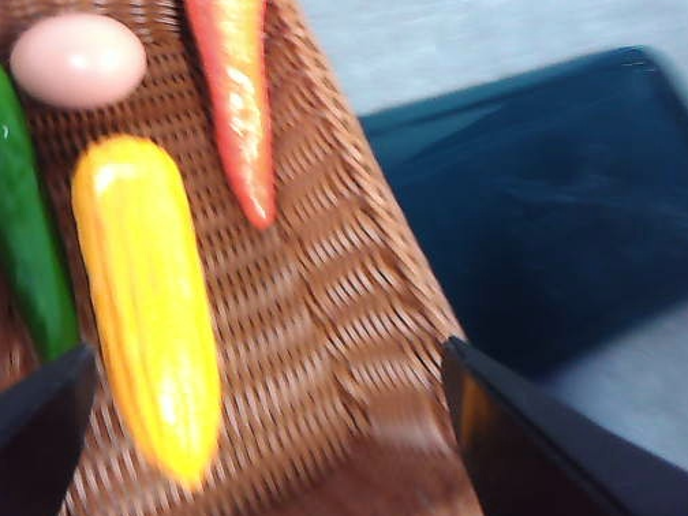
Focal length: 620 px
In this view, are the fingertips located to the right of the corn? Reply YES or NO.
YES
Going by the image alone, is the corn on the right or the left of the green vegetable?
right
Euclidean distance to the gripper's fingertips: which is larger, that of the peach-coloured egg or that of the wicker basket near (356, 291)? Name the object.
the peach-coloured egg
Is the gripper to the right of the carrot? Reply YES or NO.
YES
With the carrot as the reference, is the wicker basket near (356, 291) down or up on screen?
down
